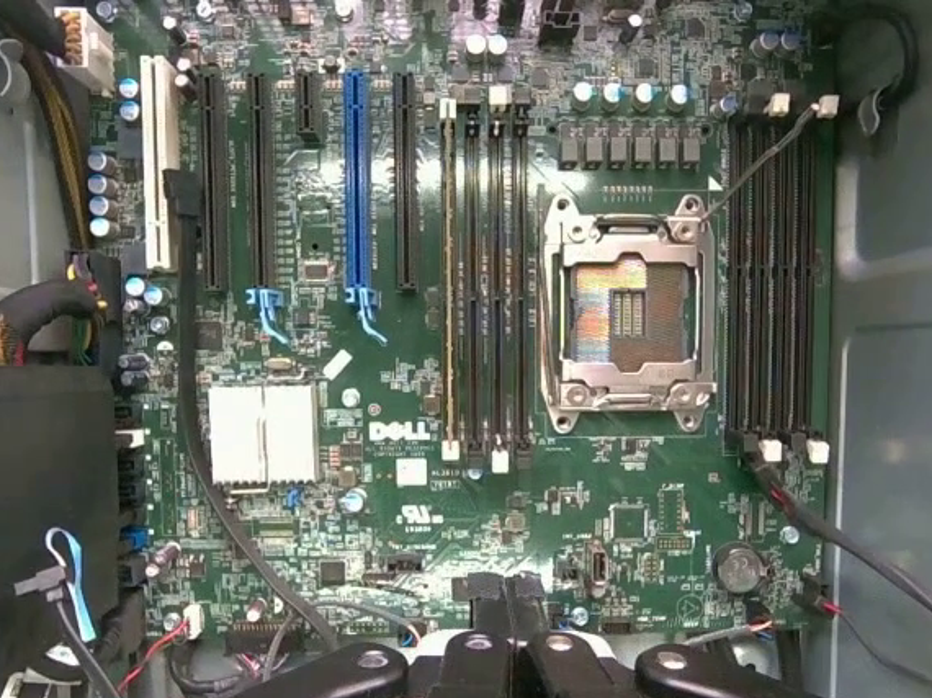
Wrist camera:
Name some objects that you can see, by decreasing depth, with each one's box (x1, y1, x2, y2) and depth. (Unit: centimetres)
1. black cable: [773, 629, 804, 691], 30.9 cm
2. black cable: [705, 638, 739, 665], 30.4 cm
3. black cable: [167, 644, 250, 696], 29.0 cm
4. green computer motherboard: [108, 0, 834, 634], 28.0 cm
5. white heat sink: [209, 386, 319, 485], 27.7 cm
6. black cable: [164, 170, 338, 651], 25.8 cm

